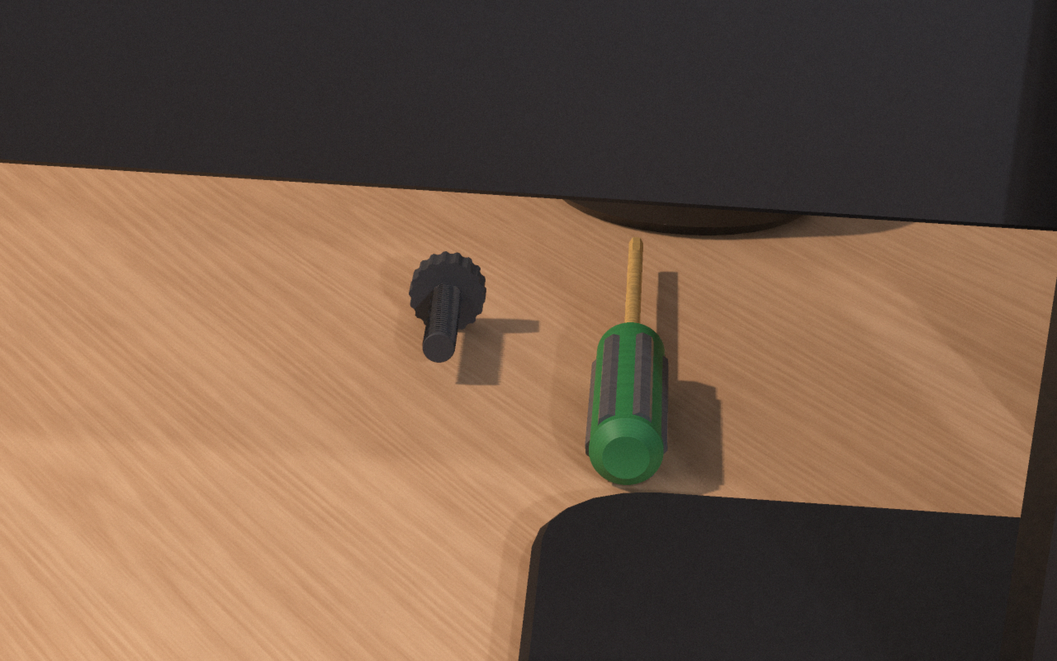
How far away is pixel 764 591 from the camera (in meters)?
0.443

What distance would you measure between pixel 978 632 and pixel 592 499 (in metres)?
0.086

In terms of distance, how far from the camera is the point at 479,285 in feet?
1.869

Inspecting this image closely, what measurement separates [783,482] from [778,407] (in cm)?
3.9

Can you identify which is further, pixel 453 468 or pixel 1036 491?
pixel 453 468

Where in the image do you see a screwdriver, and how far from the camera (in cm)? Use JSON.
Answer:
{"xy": [628, 392], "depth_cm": 50.7}

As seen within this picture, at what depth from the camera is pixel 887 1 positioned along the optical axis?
34.6 centimetres

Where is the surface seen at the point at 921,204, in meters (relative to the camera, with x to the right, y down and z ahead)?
(0.062, -0.020, 0.358)

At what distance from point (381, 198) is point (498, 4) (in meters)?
0.314

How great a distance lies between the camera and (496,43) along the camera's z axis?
35.2cm

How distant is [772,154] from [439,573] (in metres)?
0.143

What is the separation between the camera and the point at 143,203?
2.126 feet

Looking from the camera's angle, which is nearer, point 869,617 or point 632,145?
point 632,145

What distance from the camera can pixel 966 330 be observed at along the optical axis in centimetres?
59.2

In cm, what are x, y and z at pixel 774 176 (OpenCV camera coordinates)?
(3.9, -2.4, 35.8)

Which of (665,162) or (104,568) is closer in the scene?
(665,162)

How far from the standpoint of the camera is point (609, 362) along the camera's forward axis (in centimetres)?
52.3

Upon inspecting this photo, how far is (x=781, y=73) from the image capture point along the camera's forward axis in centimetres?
35.1
